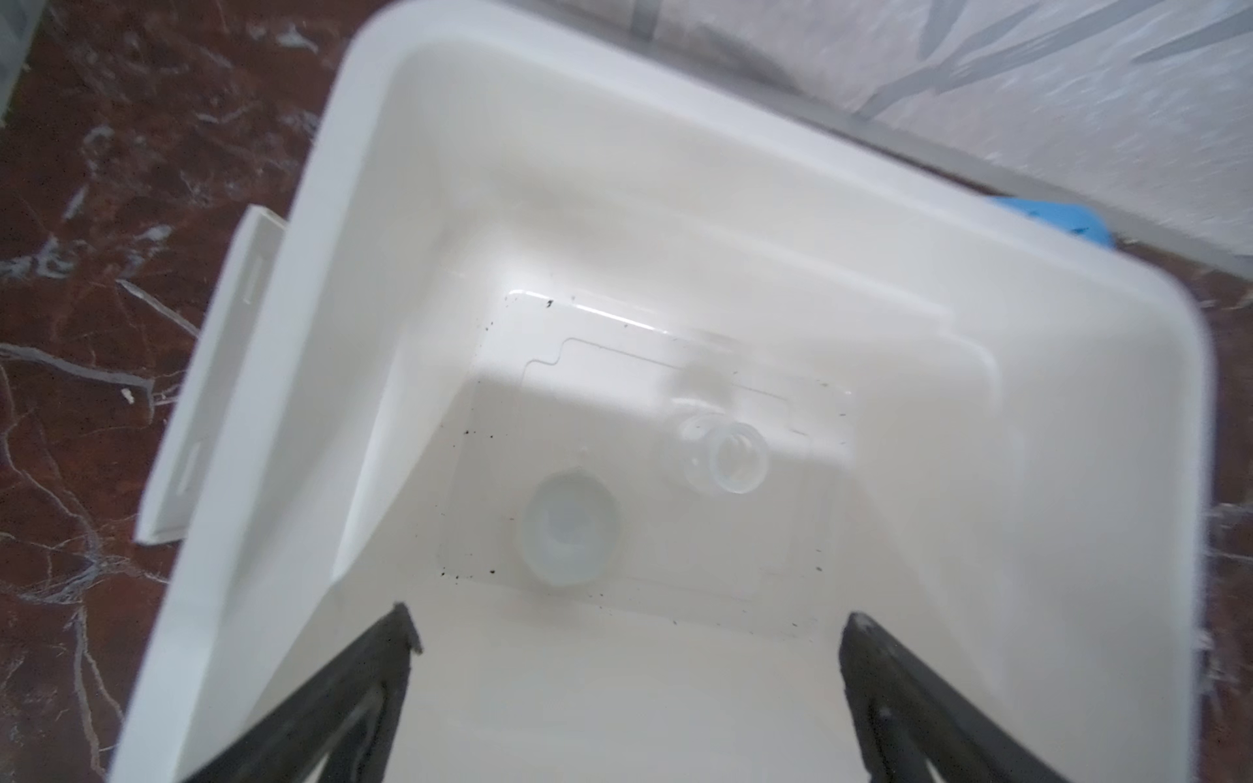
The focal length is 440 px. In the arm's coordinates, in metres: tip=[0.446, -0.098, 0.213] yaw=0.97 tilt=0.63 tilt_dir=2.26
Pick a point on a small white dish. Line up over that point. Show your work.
Small white dish: at (569, 536)
Where the gripper would land: (561, 520)
Error right in the picture ≈ 0.005 m
Error up in the picture ≈ -0.010 m
Picture right, in the arm's axes = (cos(yaw), sin(yaw)) = (cos(0.97), sin(0.97)) = (0.565, 0.825)
Picture up, in the arm's axes = (-sin(yaw), cos(yaw)) = (-0.825, 0.565)
Move = error right × picture right + error up × picture up = 0.005 × (0.565, 0.825) + (-0.010) × (-0.825, 0.565) = (0.011, -0.002) m
Goal = tip + move = (0.446, -0.098) + (0.011, -0.002) = (0.457, -0.100) m
Distance to move = √(0.011² + (-0.002)²) = 0.011 m
Lined up before moving (within 0.02 m)? 0.011 < 0.02, so yes
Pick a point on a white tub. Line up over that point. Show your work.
White tub: at (324, 272)
Where the gripper would land: (561, 520)
Error right in the picture ≈ -0.076 m
Error up in the picture ≈ 0.084 m
Picture right, in the arm's axes = (cos(yaw), sin(yaw)) = (cos(0.97), sin(0.97)) = (0.565, 0.825)
Picture up, in the arm's axes = (-sin(yaw), cos(yaw)) = (-0.825, 0.565)
Move = error right × picture right + error up × picture up = -0.076 × (0.565, 0.825) + 0.084 × (-0.825, 0.565) = (-0.112, -0.015) m
Goal = tip + move = (0.446, -0.098) + (-0.112, -0.015) = (0.334, -0.113) m
Distance to move = √((-0.112)² + (-0.015)²) = 0.113 m
Lined up before moving (within 0.02 m)? 0.113 ≥ 0.02, so no
